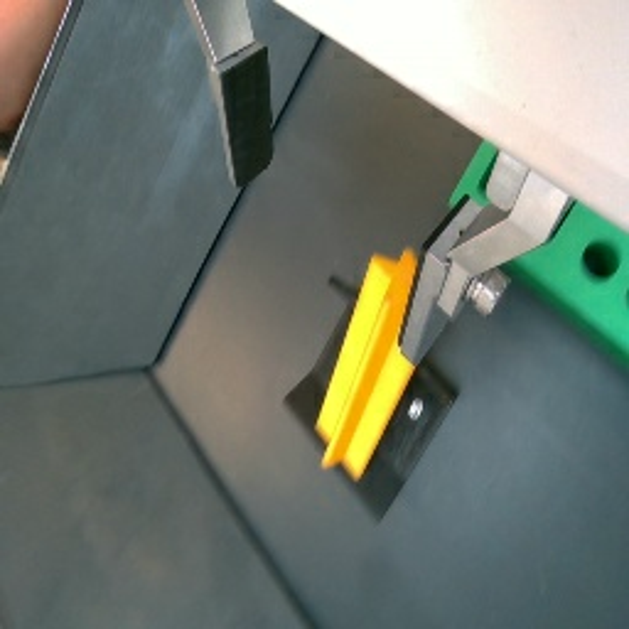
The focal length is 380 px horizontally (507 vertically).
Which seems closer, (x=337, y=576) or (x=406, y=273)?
(x=406, y=273)

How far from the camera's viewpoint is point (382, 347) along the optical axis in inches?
10.22

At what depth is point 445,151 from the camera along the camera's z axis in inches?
14.17

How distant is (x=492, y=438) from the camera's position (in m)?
0.326

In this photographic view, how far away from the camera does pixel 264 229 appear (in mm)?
436

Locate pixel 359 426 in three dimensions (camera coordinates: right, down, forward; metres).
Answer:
(0.043, 0.068, 0.311)

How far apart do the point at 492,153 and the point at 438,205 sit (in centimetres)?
6.8

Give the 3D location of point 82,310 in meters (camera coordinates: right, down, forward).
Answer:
(-0.266, -0.003, 0.449)

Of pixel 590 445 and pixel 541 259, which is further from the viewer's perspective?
pixel 590 445

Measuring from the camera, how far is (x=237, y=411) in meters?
0.433

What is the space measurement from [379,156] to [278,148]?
0.387 ft

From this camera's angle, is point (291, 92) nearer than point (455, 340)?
No

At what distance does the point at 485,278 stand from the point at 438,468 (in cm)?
26.1

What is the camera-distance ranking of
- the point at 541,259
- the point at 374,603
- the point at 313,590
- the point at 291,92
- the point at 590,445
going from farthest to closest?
the point at 291,92 > the point at 313,590 > the point at 374,603 > the point at 590,445 > the point at 541,259

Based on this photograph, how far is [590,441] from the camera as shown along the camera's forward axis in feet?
0.978

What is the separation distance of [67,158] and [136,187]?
0.071 meters

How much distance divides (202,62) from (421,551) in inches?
16.68

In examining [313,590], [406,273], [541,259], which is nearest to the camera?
[406,273]

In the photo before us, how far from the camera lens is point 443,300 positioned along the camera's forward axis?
123 mm

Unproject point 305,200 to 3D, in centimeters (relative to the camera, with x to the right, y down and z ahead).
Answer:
(-0.2, -9.3, 41.7)

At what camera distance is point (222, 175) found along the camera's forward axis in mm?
437

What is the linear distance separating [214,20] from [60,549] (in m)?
0.412

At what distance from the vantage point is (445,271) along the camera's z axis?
11.7 centimetres
